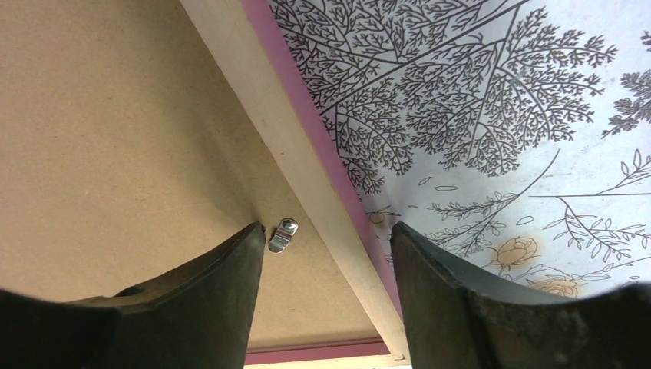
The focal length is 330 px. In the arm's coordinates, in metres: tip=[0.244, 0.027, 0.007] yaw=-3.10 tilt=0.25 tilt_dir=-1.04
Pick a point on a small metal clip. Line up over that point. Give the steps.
Small metal clip: pixel (281, 234)
Spot straight below the gripper: (326, 229)
Offset right in the image ≈ -0.020 m
Offset up in the image ≈ -0.002 m
Image right, in the arm's axes = (cos(yaw), sin(yaw)) = (cos(-3.10), sin(-3.10)) = (-0.999, -0.042)
Image up, in the arm's axes = (-sin(yaw), cos(yaw)) = (0.042, -0.999)
Move = offset right × image right + offset up × image up = -0.020 × (-0.999, -0.042) + (-0.002) × (0.042, -0.999) = (0.020, 0.003) m
Target = tip + move = (0.244, 0.027) + (0.020, 0.003) = (0.264, 0.030) m
Distance to move = √(0.020² + 0.003²) = 0.02022 m
Already lined up (within 0.02 m)? 0.02022 ≥ 0.02, so no
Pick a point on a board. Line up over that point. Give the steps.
Board: pixel (116, 138)
Spot straight below the gripper: (326, 229)
Offset right in the image ≈ -0.082 m
Offset up in the image ≈ 0.043 m
Image right, in the arm's axes = (cos(yaw), sin(yaw)) = (cos(-3.10), sin(-3.10)) = (-0.999, -0.042)
Image up, in the arm's axes = (-sin(yaw), cos(yaw)) = (0.042, -0.999)
Move = offset right × image right + offset up × image up = -0.082 × (-0.999, -0.042) + 0.043 × (0.042, -0.999) = (0.084, -0.040) m
Target = tip + move = (0.244, 0.027) + (0.084, -0.040) = (0.328, -0.013) m
Distance to move = √(0.084² + (-0.040)²) = 0.093 m
Already lined up (within 0.02 m)? 0.093 ≥ 0.02, so no
